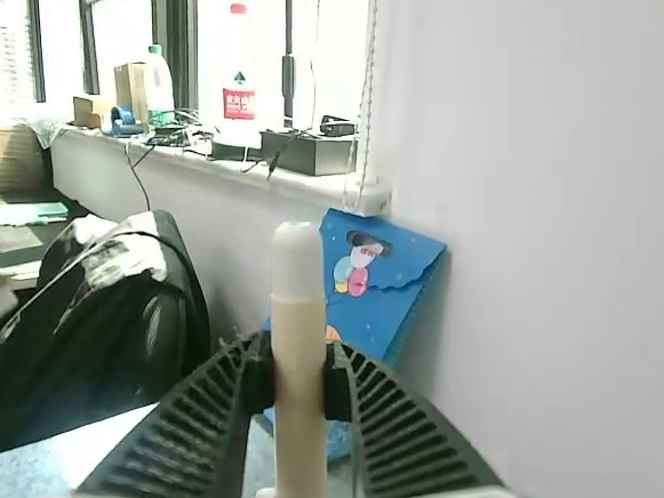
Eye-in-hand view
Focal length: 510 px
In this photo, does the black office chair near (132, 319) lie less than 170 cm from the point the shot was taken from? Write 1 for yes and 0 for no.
1
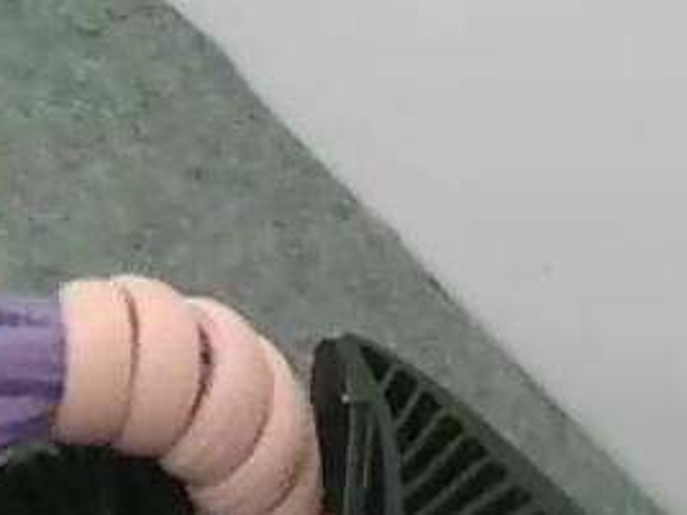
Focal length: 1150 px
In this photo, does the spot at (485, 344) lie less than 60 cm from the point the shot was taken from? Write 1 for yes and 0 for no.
1
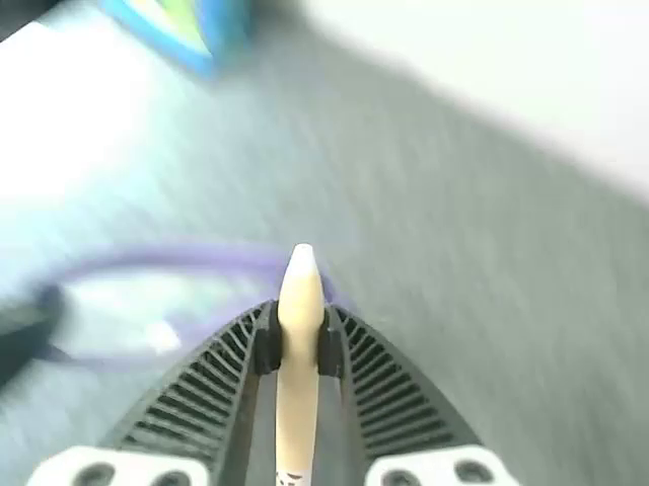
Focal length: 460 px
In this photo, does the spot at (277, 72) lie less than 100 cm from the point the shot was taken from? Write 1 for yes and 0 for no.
1
